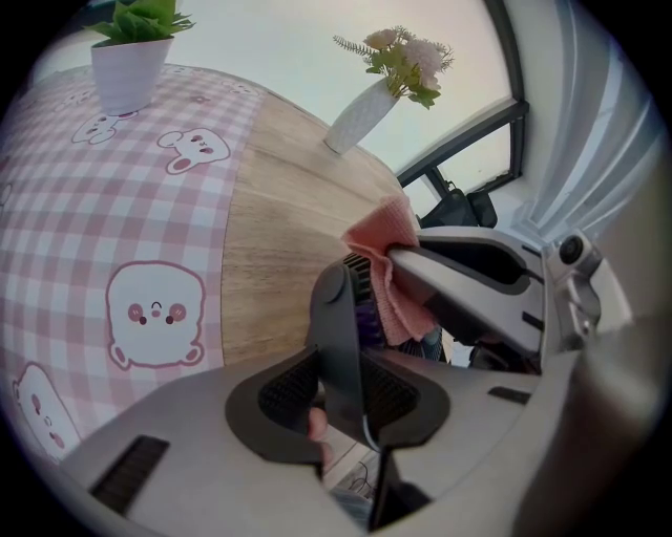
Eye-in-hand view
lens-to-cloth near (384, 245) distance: 10 centimeters.
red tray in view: No.
